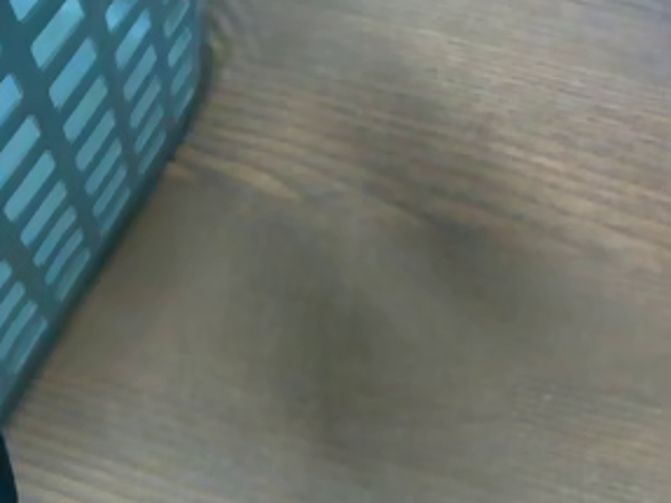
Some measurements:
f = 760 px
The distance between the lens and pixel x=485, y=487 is 37.2 centimeters.
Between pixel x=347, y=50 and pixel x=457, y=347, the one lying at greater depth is pixel x=347, y=50.
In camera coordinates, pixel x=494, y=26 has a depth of 48.8 centimeters.
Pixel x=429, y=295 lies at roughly 41.0 centimeters from the camera.
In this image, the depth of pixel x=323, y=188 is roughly 43.5 centimeters.
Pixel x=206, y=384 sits 38.9 centimeters from the camera.
